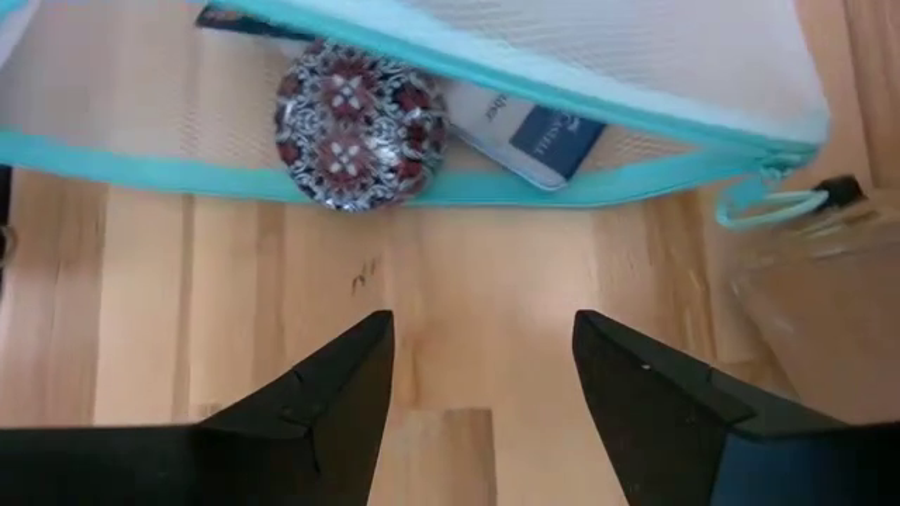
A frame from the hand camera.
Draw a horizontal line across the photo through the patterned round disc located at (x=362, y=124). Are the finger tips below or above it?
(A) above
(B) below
(B) below

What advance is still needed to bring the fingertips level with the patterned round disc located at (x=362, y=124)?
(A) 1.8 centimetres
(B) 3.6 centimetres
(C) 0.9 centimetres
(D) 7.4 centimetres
(D) 7.4 centimetres

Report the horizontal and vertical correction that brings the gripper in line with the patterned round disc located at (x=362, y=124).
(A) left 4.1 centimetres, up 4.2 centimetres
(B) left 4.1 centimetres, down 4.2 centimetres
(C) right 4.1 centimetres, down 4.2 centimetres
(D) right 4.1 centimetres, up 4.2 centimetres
(A) left 4.1 centimetres, up 4.2 centimetres

